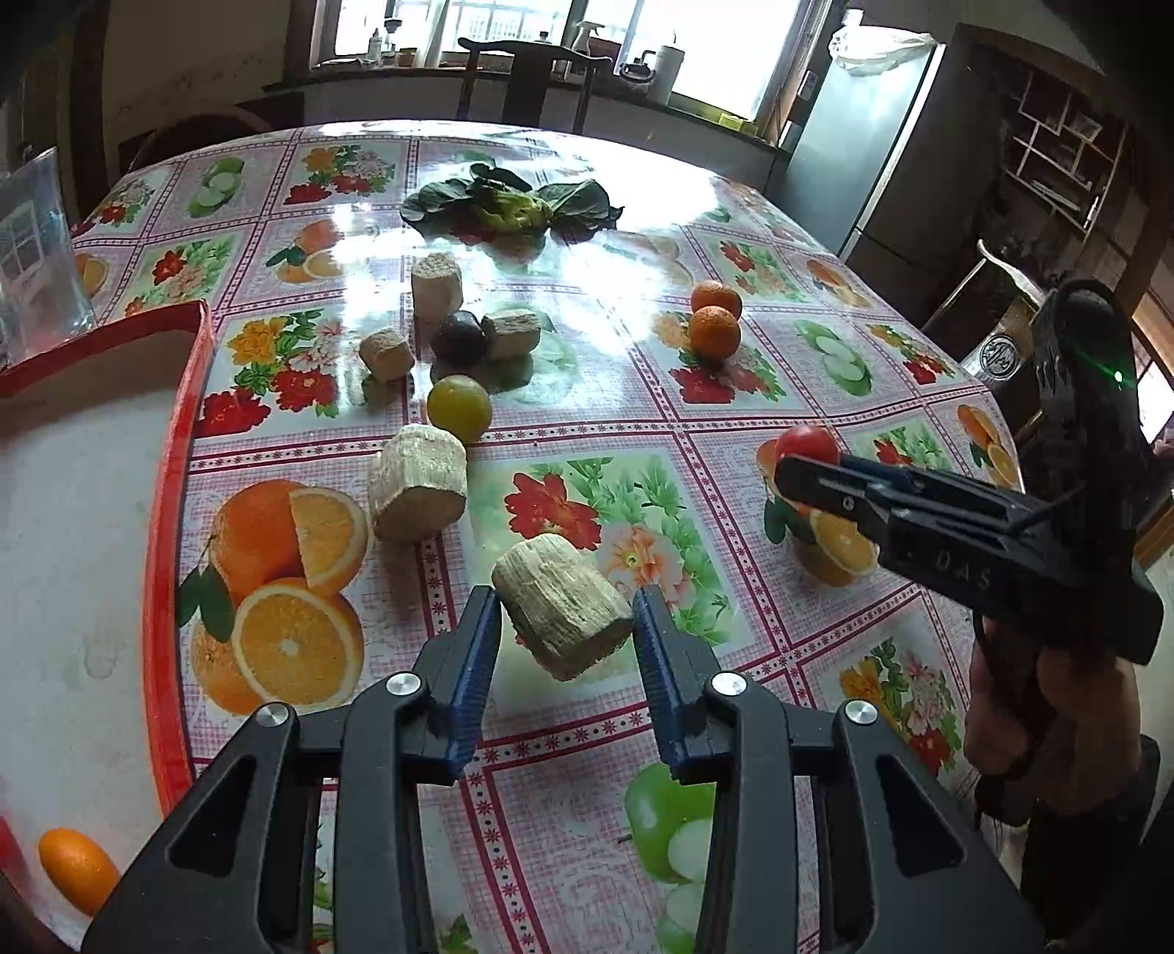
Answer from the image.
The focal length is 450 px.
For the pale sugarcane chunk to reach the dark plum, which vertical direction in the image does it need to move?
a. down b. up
b
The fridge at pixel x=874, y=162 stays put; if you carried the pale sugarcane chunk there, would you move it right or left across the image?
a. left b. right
b
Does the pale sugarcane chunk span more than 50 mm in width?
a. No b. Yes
a
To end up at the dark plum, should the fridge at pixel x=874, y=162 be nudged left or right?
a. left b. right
a
